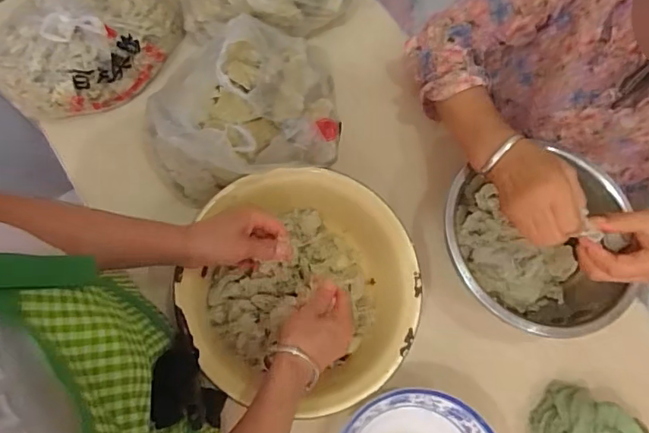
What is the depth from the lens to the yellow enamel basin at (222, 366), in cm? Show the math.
Opposite edges: (298, 167), (298, 419)
Real size parallel to the image plane: about 30.4 cm
Apparent size = 419 - 167 = 252 px
Focal length: about 490 px
Depth = focal length * real size / apparent size = 490 * 30.4 / 252 = 59.1 cm
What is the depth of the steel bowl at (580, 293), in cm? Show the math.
Opposite edges: (444, 209), (631, 208)
Real size parallel to the image plane: about 23.7 cm
Apparent size = sqrt((631 - 444)^2 + (209 - 208)^2) = 187 px
Depth = focal length * real size / apparent size = 490 * 23.7 / 187 = 62.1 cm
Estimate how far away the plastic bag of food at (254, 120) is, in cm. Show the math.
Opposite edges: (146, 130), (332, 76)
Real size parallel to the image plane: about 25.2 cm
Apparent size = sqrt((332 - 146)^2 + (130 - 76)^2) = 194 px
Depth = focal length * real size / apparent size = 490 * 25.2 / 194 = 63.6 cm
